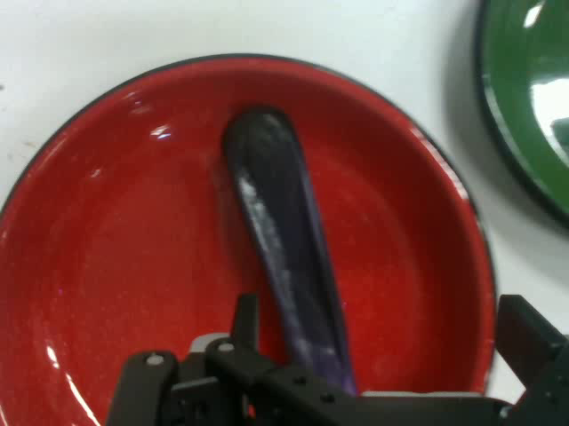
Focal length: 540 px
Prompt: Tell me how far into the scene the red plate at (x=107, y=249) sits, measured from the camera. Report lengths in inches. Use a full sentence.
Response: The red plate at (x=107, y=249) has a depth from the camera of 11 in.

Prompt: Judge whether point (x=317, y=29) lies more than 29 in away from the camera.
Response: Nope.

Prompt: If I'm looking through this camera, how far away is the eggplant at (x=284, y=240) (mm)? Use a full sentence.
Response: Along the camera's viewing axis, the eggplant at (x=284, y=240) is 248 mm out.

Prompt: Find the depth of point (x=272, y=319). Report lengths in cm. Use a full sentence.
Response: The camera sees point (x=272, y=319) at a depth of 27 cm.

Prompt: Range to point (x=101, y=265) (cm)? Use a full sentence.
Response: The depth of point (x=101, y=265) is 29 cm.

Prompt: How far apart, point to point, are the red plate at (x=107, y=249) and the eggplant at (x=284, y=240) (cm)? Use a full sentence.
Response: The estimated distance from the eggplant at (x=284, y=240) to the red plate at (x=107, y=249) is 10 cm.

